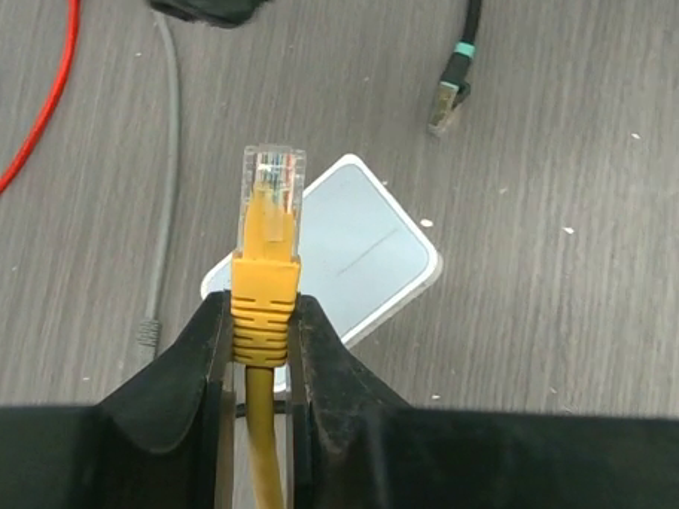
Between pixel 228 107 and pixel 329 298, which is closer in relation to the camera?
pixel 329 298

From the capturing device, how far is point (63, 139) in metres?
0.383

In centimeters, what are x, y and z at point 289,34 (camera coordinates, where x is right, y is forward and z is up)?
(-2.8, 34.8, 12.1)

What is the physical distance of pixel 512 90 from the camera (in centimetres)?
31.0

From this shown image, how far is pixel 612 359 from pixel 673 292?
3.7 cm

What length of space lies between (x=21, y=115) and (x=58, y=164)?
4.9 cm

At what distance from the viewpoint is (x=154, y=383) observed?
8.9cm

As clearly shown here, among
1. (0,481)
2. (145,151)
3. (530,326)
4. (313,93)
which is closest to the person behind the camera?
(0,481)

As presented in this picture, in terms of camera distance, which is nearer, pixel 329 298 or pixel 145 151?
pixel 329 298

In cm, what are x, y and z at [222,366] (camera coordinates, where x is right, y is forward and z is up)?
(-1.8, 9.9, -1.7)

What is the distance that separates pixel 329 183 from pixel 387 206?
0.030 metres

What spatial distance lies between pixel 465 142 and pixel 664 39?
0.095m

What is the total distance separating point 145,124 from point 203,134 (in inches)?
1.59

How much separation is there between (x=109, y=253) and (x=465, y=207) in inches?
7.89

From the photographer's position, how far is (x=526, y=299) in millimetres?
297

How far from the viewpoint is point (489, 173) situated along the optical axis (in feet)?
1.013

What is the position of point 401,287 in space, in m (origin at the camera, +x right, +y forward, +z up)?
(0.026, 0.291, -0.015)

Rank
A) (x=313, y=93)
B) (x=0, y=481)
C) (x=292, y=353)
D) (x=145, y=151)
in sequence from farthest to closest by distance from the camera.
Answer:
(x=145, y=151), (x=313, y=93), (x=292, y=353), (x=0, y=481)

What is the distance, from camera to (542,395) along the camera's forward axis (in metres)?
0.290

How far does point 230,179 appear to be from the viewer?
13.64 inches

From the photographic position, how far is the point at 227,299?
13.5 centimetres

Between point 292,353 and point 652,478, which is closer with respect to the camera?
point 652,478

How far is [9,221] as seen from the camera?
38.6 centimetres
